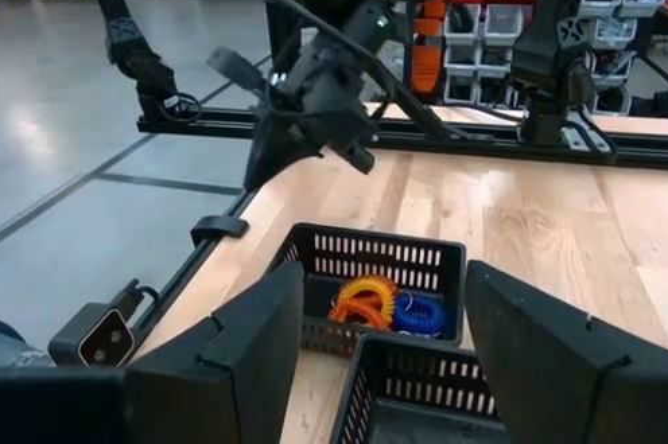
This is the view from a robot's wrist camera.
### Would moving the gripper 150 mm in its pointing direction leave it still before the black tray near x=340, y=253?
yes

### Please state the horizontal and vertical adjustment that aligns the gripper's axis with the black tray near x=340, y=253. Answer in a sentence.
In the gripper's own frame, pointing the fingers straight at the black tray near x=340, y=253 calls for a shift of 11 mm left and 133 mm down.

